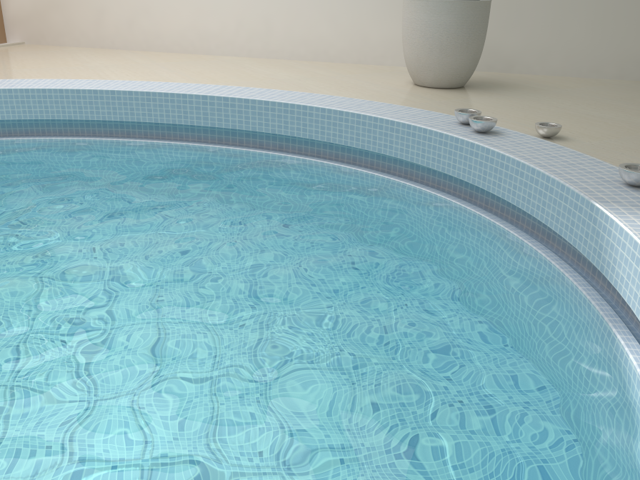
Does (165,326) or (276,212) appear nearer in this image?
(165,326)

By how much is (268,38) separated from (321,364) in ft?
16.1

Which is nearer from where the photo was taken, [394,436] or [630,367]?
[394,436]

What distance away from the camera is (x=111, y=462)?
1.48 metres

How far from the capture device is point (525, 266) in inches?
99.2

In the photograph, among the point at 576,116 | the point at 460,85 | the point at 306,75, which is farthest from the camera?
the point at 306,75

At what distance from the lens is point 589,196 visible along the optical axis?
7.48 ft

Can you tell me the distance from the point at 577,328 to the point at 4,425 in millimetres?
1716

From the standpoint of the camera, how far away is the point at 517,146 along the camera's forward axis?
292 cm

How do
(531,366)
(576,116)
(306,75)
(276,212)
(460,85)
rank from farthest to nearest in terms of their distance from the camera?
(306,75) → (460,85) → (576,116) → (276,212) → (531,366)

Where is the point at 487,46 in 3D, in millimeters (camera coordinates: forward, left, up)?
(5634, -1500, 1731)

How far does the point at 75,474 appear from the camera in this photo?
4.75ft

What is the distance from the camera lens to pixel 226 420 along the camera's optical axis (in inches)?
64.1

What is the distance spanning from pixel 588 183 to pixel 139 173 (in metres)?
2.33

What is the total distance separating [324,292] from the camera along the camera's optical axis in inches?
89.7

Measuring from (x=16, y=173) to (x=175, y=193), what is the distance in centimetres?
97

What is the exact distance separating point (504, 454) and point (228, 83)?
390cm

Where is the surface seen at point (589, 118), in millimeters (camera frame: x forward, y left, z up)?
(3936, -1684, 761)

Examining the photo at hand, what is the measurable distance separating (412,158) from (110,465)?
2.34 metres

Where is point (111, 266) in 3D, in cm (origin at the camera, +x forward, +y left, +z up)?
(243, 80, -10)

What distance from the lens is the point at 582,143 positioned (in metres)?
3.32

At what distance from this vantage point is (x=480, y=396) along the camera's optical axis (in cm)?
174

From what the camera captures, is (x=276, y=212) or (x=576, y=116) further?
(x=576, y=116)
